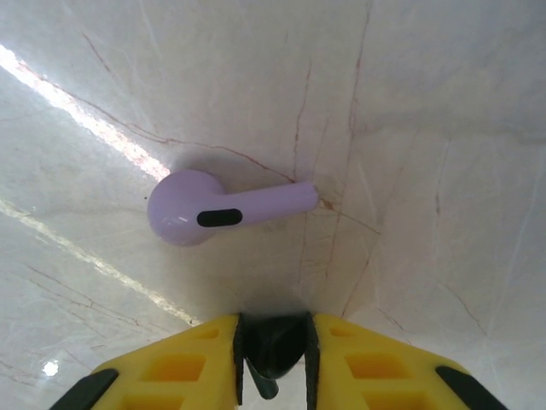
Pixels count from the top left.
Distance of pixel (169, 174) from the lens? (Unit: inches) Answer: 2.5 in.
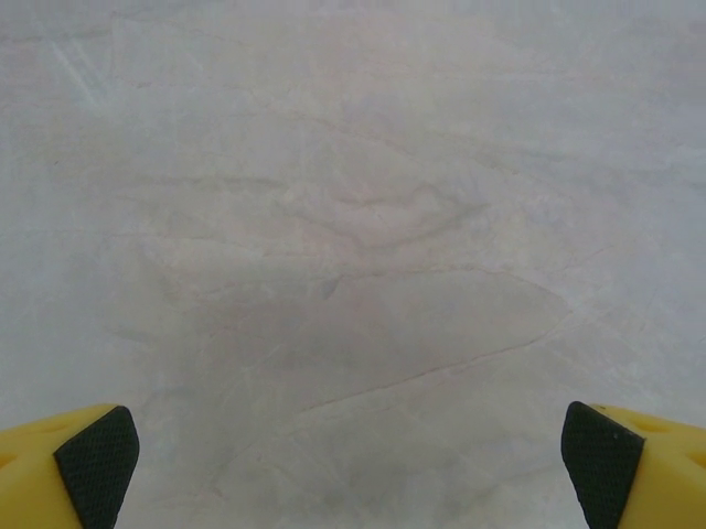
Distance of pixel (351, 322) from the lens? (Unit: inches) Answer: 7.1 in.
